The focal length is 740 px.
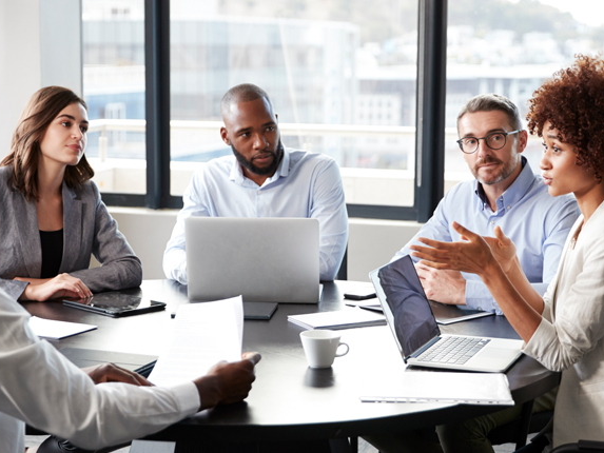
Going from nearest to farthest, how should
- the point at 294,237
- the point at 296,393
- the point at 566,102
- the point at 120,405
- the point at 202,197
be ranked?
the point at 120,405, the point at 296,393, the point at 566,102, the point at 294,237, the point at 202,197

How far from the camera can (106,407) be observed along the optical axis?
3.67 ft

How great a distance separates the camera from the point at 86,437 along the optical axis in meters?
1.10

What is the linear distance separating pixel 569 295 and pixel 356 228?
2125mm

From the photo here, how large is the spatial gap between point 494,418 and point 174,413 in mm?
966

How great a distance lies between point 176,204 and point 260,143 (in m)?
1.46

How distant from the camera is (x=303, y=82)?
4031 mm

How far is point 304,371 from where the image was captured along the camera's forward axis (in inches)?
59.1

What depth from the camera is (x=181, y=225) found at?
8.40 ft

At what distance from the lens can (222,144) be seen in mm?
4200

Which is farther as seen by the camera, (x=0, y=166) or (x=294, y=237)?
(x=0, y=166)

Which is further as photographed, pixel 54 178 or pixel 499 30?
pixel 499 30

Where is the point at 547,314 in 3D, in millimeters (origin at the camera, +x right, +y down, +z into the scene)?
(603, 216, 1810)

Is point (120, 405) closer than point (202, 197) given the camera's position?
Yes

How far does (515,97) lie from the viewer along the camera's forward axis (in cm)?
370

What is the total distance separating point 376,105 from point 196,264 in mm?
2107

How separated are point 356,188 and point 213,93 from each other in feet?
3.20

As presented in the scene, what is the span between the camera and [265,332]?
180 cm

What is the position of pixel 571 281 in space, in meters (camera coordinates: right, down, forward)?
(0.59, 0.12, 1.62)

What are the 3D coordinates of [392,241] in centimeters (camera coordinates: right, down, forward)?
(45, 8, 364)

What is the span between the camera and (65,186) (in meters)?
2.55

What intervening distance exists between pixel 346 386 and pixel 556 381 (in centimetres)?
47

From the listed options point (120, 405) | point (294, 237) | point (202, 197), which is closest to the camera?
point (120, 405)
